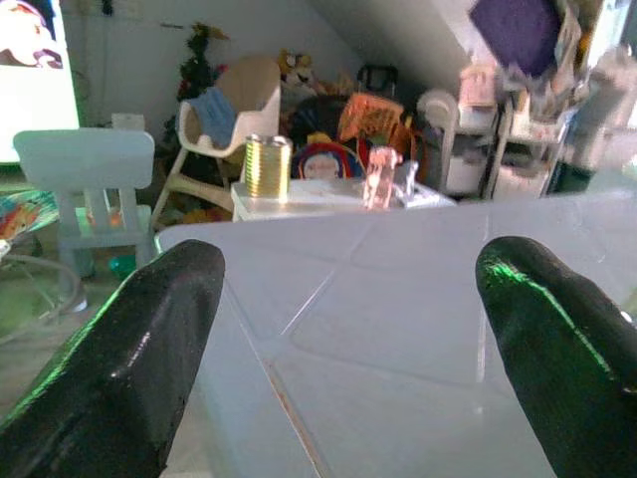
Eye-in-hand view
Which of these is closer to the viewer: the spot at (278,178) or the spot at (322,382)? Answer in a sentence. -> Pretty sure it's the spot at (322,382).
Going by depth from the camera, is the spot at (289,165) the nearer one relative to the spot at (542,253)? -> No
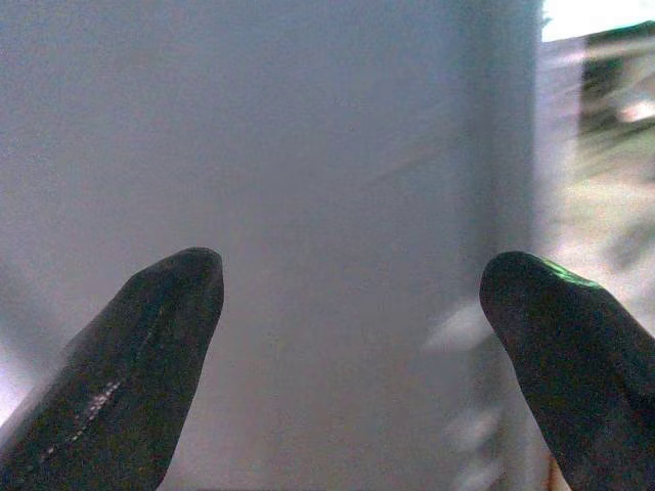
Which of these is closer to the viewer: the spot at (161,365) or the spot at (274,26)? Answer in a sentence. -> Pretty sure it's the spot at (161,365).
